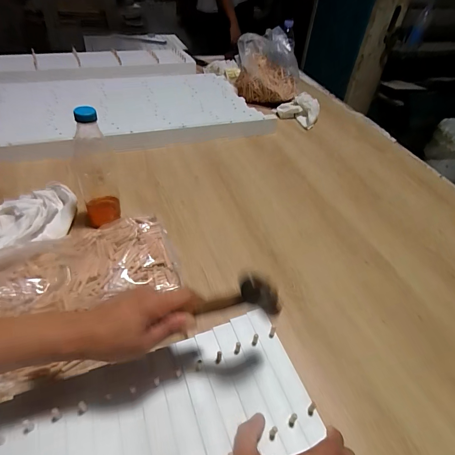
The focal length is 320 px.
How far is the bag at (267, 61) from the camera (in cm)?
99.4
